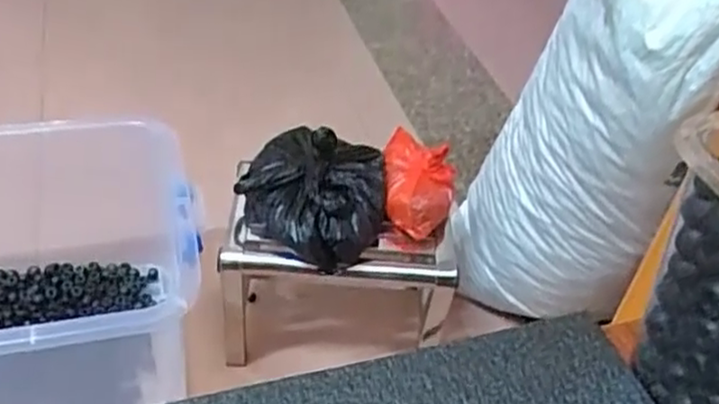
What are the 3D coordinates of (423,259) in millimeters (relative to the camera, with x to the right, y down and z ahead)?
(82, 73, 887)

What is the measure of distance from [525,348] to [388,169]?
56.0cm

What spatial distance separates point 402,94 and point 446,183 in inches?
27.04

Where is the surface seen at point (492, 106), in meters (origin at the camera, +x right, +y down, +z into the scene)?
(0.280, -0.201, 1.473)

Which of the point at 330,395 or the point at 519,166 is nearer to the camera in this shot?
the point at 330,395

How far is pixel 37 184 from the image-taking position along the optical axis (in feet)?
3.72

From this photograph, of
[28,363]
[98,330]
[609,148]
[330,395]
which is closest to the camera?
[330,395]

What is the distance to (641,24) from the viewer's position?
0.64m

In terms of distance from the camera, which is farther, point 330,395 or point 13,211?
point 13,211

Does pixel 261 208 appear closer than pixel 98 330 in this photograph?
No

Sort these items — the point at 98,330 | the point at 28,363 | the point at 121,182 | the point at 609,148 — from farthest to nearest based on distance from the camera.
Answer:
the point at 121,182, the point at 28,363, the point at 609,148, the point at 98,330

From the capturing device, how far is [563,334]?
373 millimetres

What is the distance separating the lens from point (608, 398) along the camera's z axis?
345 millimetres

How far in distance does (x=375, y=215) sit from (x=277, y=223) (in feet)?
0.41

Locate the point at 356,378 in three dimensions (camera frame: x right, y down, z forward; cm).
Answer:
(-0.2, 8.6, 34.0)

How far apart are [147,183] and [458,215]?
517mm

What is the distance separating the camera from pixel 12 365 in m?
0.85

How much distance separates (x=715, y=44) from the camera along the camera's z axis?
60.2 centimetres

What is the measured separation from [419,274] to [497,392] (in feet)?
1.69

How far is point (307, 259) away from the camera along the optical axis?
817 mm

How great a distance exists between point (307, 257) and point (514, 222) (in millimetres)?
284

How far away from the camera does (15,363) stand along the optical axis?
85.1 cm

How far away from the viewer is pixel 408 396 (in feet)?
1.10
